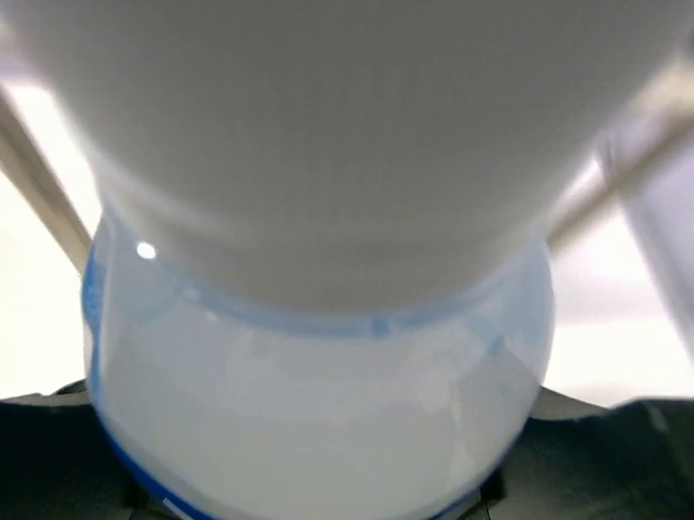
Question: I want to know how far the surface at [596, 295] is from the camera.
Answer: Roughly 54.2 centimeters.

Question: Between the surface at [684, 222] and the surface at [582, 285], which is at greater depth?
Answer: The surface at [684, 222].

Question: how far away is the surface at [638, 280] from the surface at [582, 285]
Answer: Roughly 9.7 centimeters.

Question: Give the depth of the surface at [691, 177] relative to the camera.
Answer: Roughly 59.8 centimeters.

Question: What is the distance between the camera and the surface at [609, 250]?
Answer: Roughly 58.6 centimeters.

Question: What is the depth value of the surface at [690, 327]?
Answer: Roughly 55.5 centimeters.

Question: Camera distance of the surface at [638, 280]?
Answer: Roughly 57.3 centimeters.

